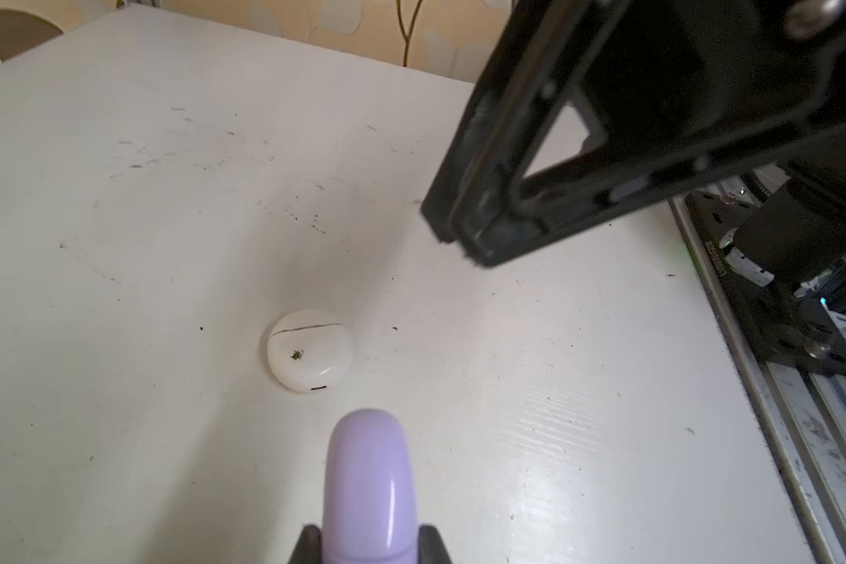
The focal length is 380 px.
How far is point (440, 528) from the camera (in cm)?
18.8
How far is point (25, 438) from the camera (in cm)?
19.0
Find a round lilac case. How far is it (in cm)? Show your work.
Pixel: (370, 510)
Endpoints: (322, 528), (417, 528)
Size in pixels = 417 - 322 = 95 px
Actual size ~ 2.0 cm
Distance = focal length * actual size / size in pixels = 380 * 2.0 / 95 = 8.0 cm
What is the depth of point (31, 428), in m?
0.193
